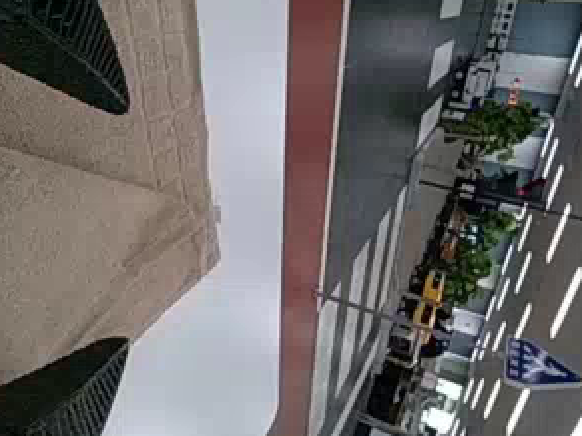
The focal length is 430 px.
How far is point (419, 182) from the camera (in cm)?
697.5
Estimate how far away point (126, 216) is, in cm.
32.6
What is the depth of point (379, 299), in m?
6.981
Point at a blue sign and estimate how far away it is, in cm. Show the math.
Pixel: (535, 371)
Edge pixels: (507, 362), (569, 368)
Size in pixels = sqrt((569 - 507)^2 + (368 - 362)^2) = 62 px
True size: about 42.9 cm
Depth = focal length * true size / size in pixels = 430 * 42.9 / 62 = 297.5 cm
